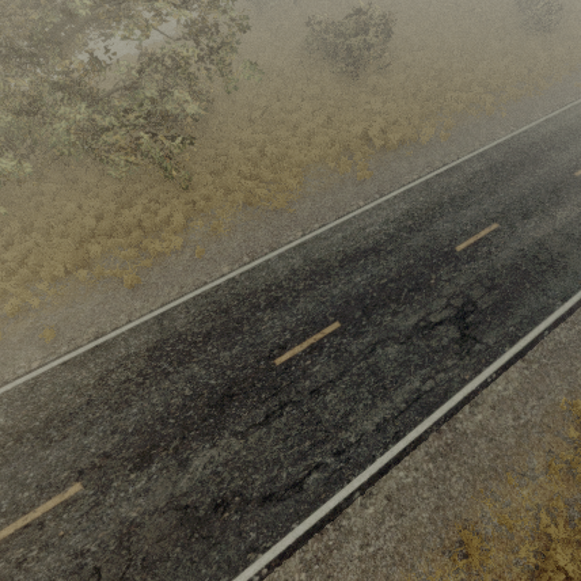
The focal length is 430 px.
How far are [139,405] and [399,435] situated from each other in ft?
22.1

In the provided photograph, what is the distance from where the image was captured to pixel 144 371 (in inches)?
501

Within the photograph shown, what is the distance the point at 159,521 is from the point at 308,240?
9074 millimetres

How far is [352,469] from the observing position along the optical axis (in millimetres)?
10934

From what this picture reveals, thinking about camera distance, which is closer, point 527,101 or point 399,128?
point 399,128

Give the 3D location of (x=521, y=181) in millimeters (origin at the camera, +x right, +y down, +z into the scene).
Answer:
(9615, -4538, 16792)

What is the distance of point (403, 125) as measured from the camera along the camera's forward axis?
65.3ft

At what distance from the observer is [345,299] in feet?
45.0

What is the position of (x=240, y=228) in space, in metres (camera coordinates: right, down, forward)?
(-1.79, -2.37, 16.22)

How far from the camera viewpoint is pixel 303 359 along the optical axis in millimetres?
12596

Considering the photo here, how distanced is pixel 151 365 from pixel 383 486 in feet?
22.5

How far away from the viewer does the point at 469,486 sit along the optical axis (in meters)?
10.7

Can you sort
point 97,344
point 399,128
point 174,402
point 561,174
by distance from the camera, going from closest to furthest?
point 174,402 → point 97,344 → point 561,174 → point 399,128

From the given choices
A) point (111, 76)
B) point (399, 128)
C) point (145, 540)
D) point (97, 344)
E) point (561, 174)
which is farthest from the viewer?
point (111, 76)

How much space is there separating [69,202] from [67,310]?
16.4ft

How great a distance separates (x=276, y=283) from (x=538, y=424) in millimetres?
8433

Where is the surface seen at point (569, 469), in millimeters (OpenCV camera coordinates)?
(6881, 4331, 10736)

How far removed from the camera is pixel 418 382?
1205 cm

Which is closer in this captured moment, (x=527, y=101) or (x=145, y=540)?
(x=145, y=540)

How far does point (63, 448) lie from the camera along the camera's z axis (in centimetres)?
1160

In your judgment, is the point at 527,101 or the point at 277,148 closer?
the point at 277,148

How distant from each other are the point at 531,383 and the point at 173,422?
382 inches

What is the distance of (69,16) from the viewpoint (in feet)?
42.0
